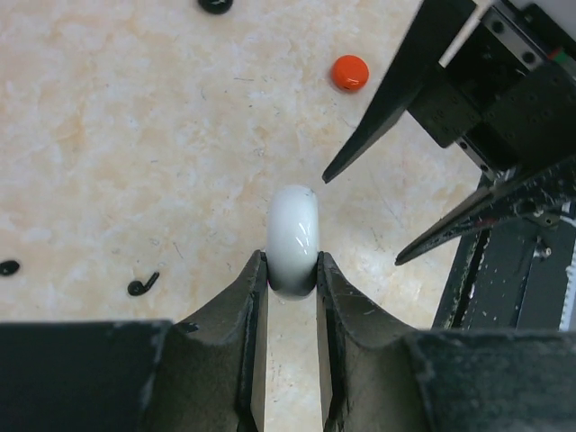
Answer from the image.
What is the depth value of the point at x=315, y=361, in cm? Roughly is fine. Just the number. 36
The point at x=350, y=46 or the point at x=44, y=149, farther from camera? point at x=350, y=46
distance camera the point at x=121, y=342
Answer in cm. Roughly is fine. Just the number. 3
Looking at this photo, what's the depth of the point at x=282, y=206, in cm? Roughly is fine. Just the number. 14
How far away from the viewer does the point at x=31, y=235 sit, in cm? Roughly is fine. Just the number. 34
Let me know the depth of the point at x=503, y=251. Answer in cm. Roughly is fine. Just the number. 43
